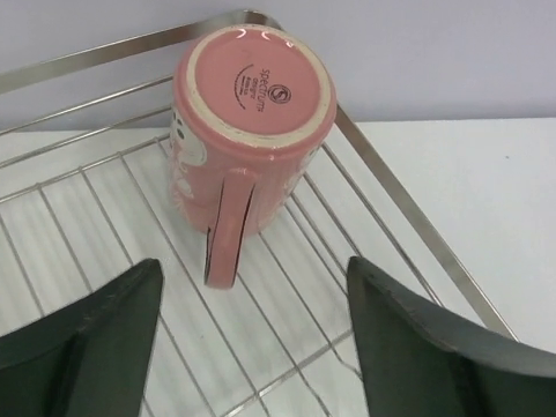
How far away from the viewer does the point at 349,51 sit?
about 35.5 centimetres
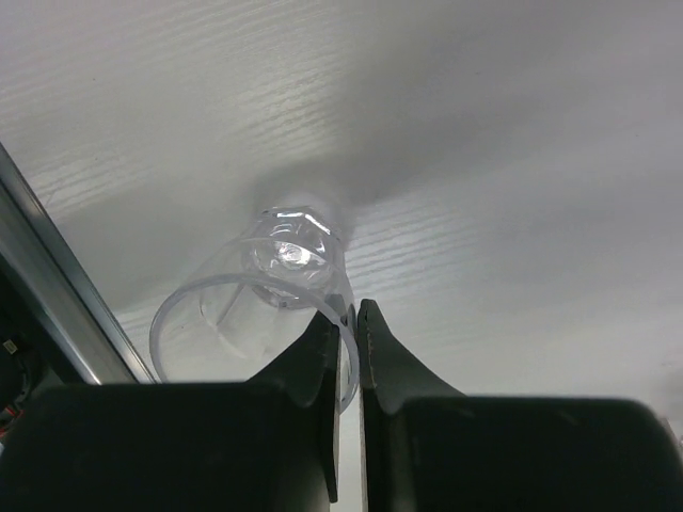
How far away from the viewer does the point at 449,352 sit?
about 22.6 centimetres
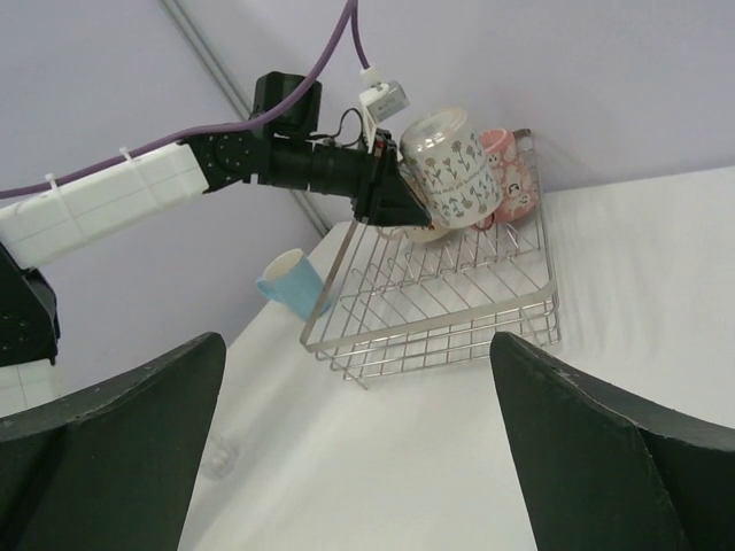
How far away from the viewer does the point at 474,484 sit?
about 42.3 centimetres
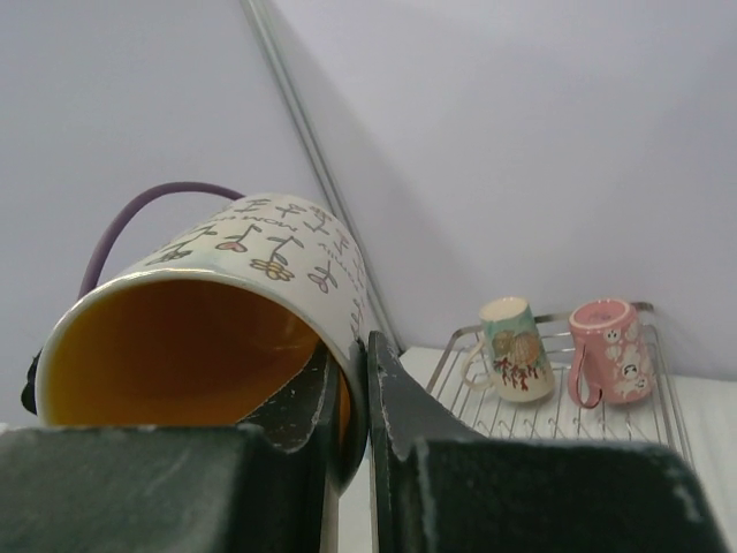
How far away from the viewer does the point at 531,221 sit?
about 70.8 centimetres
